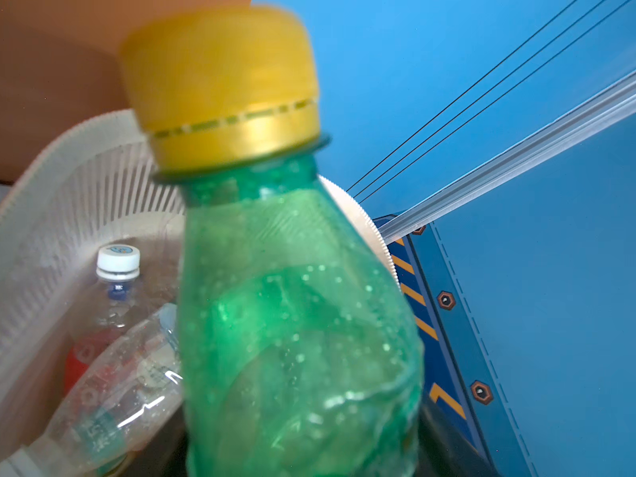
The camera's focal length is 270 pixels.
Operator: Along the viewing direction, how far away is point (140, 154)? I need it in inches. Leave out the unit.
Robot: 6.6
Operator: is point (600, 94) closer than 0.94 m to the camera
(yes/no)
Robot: yes
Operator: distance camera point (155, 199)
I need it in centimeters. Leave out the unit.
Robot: 21.0
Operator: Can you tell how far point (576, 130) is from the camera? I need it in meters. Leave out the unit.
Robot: 0.505
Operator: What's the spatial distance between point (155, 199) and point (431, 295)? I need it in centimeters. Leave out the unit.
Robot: 68.9
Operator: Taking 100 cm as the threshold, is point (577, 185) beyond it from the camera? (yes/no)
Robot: no
